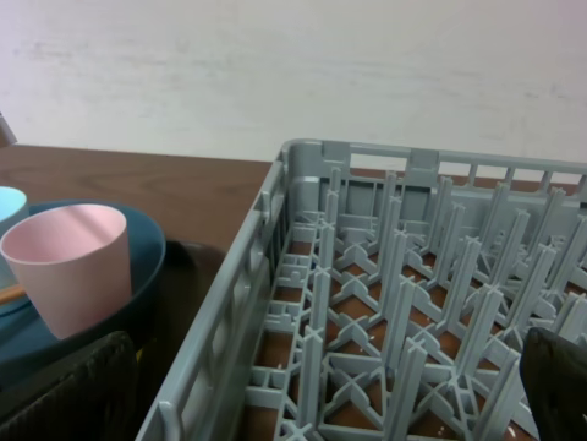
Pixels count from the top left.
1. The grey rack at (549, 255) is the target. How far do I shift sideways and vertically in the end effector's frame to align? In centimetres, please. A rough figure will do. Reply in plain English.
Move the gripper 16 cm to the right and 7 cm down.
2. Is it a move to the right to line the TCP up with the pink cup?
Nope.
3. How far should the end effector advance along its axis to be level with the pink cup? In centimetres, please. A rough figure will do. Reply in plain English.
18 cm or so.
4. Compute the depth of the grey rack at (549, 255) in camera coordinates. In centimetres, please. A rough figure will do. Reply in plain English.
That's 28 cm.
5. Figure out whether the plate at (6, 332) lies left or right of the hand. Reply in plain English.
The plate? left.
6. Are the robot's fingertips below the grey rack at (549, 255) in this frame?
Yep.
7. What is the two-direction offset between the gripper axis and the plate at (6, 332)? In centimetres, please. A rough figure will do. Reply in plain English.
The in-plane displacement from the gripper axis to the plate at (6, 332) amounts to 24 cm to the left and 13 cm down.
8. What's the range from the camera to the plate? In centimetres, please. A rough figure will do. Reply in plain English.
Estimated at 30 cm.
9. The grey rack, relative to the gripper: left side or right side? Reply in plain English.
I'd say right.
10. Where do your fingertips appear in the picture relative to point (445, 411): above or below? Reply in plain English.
The fingertips appear above point (445, 411) in the picture.
